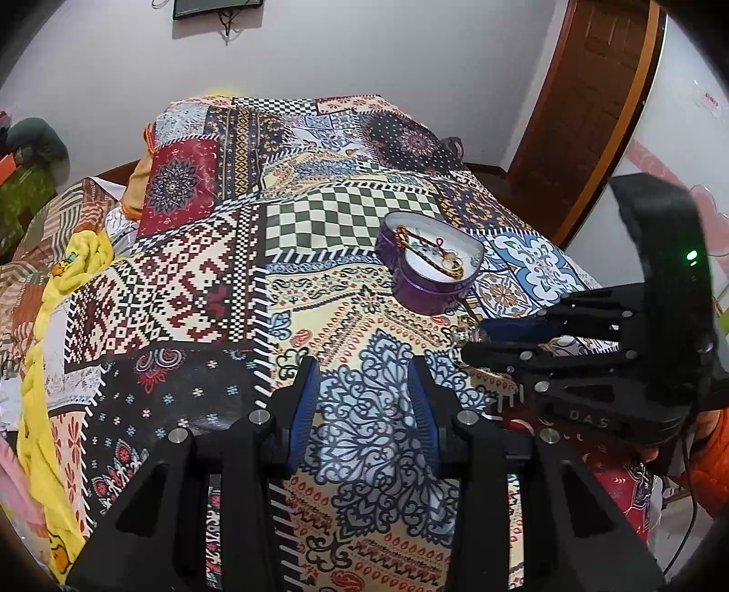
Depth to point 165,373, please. About 14.1 cm.
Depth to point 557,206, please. About 151.1 cm.
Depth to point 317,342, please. About 18.9 cm.
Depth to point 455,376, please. About 18.0 cm.
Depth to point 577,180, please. About 130.4 cm.
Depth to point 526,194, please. About 176.4 cm.
